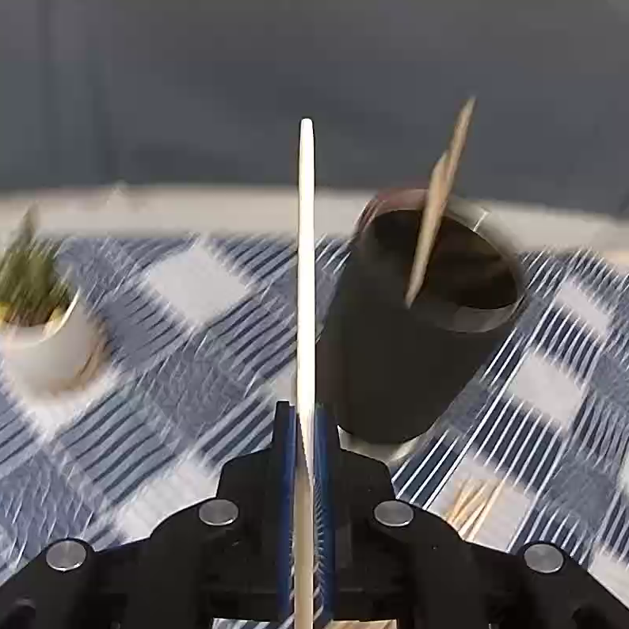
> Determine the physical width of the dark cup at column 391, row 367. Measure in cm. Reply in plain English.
Around 9.5 centimeters, I'd say.
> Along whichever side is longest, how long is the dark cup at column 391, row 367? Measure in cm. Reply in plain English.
Maybe 17.0 centimeters.
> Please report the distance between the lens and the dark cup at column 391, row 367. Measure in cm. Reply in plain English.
Depth: 26.4 centimeters.
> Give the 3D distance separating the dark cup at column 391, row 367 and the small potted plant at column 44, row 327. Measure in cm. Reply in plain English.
Straight line: 21.5 centimeters.
